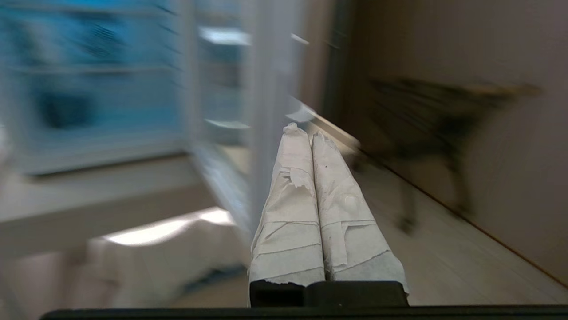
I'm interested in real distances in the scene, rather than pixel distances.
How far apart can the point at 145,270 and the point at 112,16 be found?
2.213 ft

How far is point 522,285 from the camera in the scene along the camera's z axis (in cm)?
160.3

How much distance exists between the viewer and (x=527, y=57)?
4.632 feet

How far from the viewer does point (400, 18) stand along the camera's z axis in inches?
76.20

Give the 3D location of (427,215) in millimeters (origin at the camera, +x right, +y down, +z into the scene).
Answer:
(984, 381, 2005)

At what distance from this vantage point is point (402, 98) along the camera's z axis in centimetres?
207.1

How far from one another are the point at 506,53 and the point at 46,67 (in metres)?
1.92

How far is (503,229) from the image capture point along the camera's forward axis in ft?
5.63

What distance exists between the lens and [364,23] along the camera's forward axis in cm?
221.4

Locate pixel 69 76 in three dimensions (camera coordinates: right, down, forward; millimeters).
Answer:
(-528, -206, 694)

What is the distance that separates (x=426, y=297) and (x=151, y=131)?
152.7 centimetres

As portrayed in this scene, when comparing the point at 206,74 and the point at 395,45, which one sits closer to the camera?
the point at 206,74

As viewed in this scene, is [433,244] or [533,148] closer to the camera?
[533,148]

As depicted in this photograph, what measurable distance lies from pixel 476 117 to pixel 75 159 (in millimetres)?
1902

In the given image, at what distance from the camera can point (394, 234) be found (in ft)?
6.01

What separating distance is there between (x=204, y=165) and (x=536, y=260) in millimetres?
1922

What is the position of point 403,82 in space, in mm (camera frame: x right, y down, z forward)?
(830, -555, 2033)

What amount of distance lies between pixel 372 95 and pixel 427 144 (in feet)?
1.98

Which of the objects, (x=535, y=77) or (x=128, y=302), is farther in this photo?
(x=535, y=77)

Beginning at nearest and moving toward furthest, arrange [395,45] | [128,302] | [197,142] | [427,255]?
1. [197,142]
2. [128,302]
3. [427,255]
4. [395,45]

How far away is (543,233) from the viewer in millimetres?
1539

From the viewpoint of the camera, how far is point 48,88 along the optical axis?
26.67 inches

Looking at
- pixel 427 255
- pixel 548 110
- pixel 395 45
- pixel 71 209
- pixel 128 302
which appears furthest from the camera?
pixel 395 45
